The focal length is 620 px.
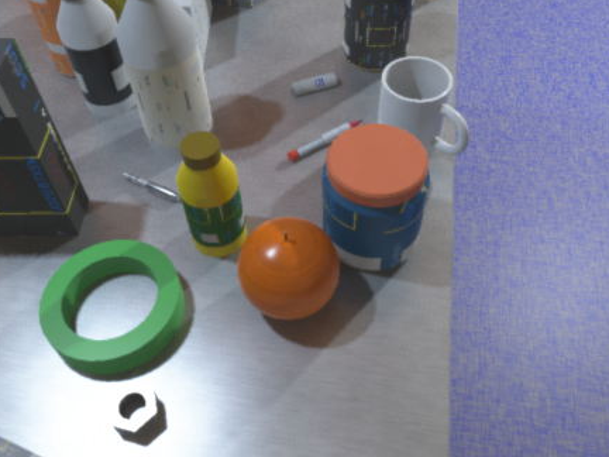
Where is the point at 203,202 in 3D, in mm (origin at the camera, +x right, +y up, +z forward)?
(-79, 21, 483)

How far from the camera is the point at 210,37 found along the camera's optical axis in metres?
0.737

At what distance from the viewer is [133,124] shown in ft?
2.127

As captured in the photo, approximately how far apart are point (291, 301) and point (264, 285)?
2.3 cm

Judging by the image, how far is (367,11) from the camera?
0.627 meters

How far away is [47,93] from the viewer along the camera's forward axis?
0.682 meters

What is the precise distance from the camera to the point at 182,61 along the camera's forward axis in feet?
1.754

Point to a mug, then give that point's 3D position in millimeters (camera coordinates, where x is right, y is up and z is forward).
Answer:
(420, 114), at (107, 104, 560)

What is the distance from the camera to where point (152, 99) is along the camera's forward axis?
55.8 centimetres

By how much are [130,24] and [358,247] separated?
26.6 centimetres

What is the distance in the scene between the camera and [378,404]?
46.4cm

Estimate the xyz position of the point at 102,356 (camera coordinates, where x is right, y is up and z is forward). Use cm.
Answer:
(-15.1, -9.4, 46.6)

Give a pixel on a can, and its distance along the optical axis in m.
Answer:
(378, 9), 0.621 m

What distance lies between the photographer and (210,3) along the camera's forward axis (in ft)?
2.499
